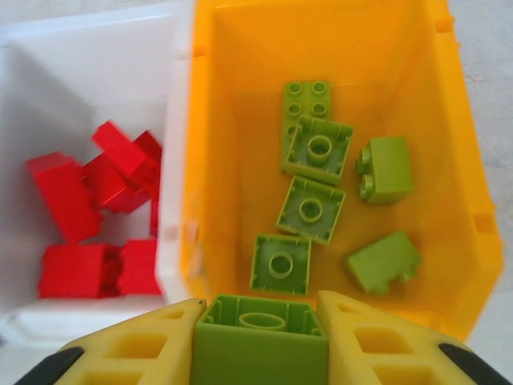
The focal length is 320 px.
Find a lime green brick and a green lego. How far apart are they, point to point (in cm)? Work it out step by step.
Lime green brick: pixel (390, 260), depth ≈ 15.7 cm
Green lego: pixel (383, 160), depth ≈ 17.1 cm
Difference in the image plane ≈ 5.1 cm
Depth difference = 17.1 - 15.7 = 1.4 cm
Straight-line distance = sqrt(difference in the image plane^2 + depth difference^2) = sqrt(5.1^2 + 1.4^2) = 5.3 cm
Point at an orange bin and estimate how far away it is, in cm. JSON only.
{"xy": [385, 54], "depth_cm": 18.1}
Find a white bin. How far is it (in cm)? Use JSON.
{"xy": [77, 72], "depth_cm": 19.5}
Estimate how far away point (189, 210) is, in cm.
13.3
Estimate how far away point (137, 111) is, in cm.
23.2
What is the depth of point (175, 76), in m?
0.153
